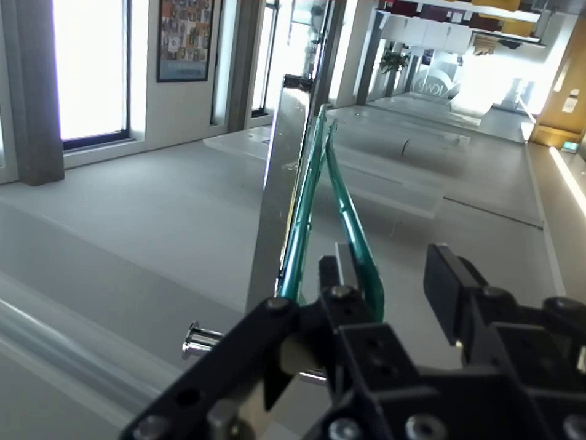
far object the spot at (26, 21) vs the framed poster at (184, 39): the framed poster at (184, 39)
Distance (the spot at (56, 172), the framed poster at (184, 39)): 208 centimeters
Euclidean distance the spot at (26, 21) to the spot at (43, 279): 229 centimeters
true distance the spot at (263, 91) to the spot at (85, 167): 353 centimeters
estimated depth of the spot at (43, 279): 178 centimeters
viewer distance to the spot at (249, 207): 392 centimeters
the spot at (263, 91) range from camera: 690 centimeters
